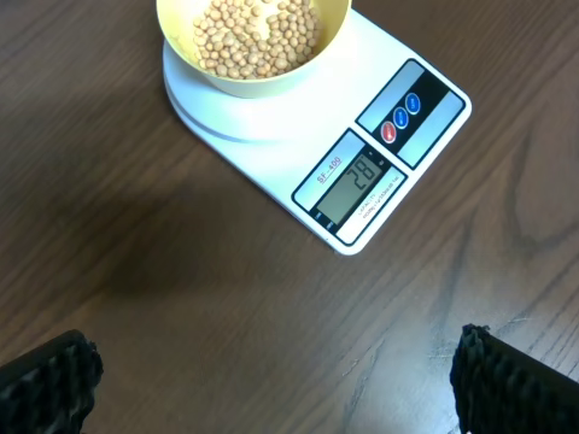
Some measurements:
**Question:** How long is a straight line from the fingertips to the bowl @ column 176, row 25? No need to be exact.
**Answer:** roughly 230 mm

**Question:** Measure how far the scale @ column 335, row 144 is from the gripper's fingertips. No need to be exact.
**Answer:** roughly 208 mm

